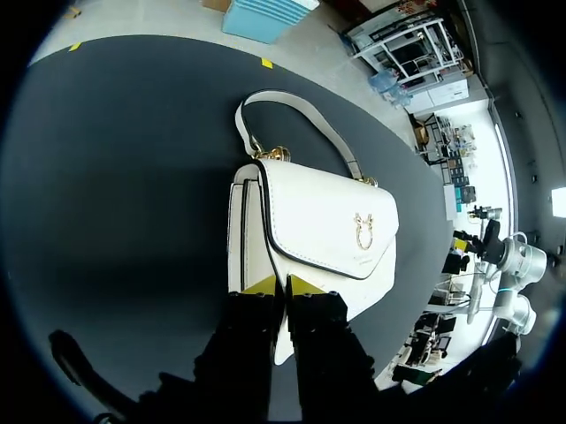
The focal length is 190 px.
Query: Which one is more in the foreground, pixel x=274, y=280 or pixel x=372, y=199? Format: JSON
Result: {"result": "pixel x=274, y=280"}
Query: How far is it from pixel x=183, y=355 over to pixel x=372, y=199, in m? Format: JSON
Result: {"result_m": 0.232}
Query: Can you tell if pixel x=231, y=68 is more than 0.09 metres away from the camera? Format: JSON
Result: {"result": true}
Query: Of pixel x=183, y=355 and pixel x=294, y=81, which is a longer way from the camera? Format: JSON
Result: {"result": "pixel x=294, y=81"}
